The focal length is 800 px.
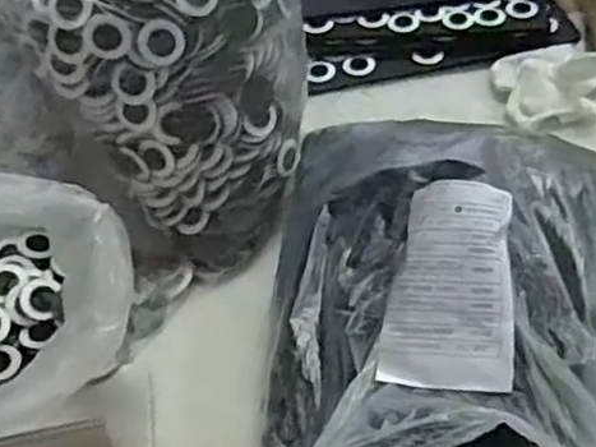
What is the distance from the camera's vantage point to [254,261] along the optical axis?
1.907 feet

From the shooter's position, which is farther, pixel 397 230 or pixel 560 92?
pixel 560 92

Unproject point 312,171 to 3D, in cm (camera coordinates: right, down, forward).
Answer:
(1.1, -3.5, 54.8)

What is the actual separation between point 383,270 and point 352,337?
47 mm

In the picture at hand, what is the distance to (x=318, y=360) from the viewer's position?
17.90 inches

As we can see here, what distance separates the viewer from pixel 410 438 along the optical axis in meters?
0.353

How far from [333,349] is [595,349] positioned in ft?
0.470

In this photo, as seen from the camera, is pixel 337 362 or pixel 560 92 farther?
pixel 560 92

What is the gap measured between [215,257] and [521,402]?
250 millimetres

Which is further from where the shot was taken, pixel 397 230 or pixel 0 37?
pixel 0 37

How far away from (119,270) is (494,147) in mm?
235

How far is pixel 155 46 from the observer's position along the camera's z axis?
48.5 centimetres

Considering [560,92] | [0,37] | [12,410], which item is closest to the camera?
[12,410]

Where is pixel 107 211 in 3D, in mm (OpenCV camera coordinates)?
(-102, -7, 450)

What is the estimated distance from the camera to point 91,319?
0.436 m

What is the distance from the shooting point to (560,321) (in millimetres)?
429

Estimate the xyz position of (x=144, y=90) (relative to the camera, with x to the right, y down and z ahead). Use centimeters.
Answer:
(-9.2, -8.2, 50.0)

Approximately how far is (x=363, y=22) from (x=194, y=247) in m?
0.283

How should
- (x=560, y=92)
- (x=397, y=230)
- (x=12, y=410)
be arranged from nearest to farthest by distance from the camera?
(x=12, y=410)
(x=397, y=230)
(x=560, y=92)

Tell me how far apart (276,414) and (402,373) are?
3.06 inches

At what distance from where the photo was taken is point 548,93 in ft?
2.142

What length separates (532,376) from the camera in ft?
1.332

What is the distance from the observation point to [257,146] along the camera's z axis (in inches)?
21.44
